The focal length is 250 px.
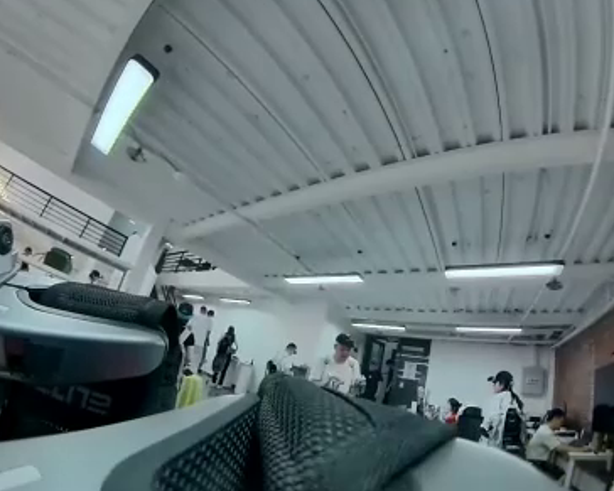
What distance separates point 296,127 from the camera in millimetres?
1955

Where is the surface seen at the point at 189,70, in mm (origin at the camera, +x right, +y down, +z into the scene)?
(-796, -1301, 1552)

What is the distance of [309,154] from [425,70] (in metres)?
1.117

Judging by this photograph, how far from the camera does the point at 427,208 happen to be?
8.122 ft

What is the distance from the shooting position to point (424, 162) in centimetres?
190.7

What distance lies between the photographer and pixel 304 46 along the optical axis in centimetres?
137.0

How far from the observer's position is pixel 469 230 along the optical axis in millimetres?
2613

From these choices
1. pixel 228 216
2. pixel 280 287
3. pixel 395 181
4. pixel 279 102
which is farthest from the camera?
pixel 280 287

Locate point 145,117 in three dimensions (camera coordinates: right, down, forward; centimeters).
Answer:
(-144.0, -123.6, 196.7)

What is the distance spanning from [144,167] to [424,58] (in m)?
2.944

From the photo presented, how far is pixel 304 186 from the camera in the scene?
2581 millimetres

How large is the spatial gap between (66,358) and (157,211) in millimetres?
4176

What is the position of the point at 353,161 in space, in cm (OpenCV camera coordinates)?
(40.5, -72.2, 217.4)

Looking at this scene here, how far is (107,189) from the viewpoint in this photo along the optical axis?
3000 millimetres

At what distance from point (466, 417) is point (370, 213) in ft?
11.493

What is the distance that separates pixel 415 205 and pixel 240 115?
1.812 meters

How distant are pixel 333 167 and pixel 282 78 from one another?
90.6 centimetres

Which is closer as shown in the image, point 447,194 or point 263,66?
point 263,66

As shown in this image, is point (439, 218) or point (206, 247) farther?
point (206, 247)

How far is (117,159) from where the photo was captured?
99.59 inches

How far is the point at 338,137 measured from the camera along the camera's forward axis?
1.975 meters

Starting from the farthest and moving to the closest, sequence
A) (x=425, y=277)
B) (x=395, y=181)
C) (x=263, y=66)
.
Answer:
(x=425, y=277) > (x=395, y=181) > (x=263, y=66)
